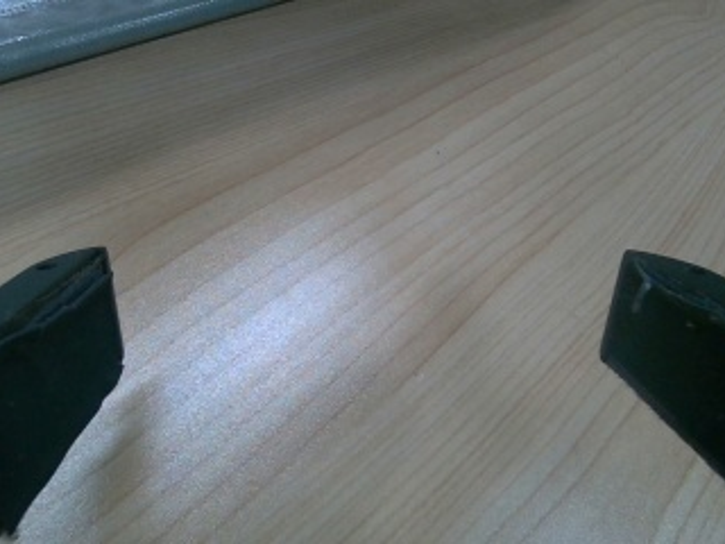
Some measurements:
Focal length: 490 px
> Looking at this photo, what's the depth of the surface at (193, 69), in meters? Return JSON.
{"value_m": 0.173}
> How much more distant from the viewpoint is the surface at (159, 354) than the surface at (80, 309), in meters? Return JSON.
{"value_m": 0.045}
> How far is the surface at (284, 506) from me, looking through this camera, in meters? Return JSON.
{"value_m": 0.108}
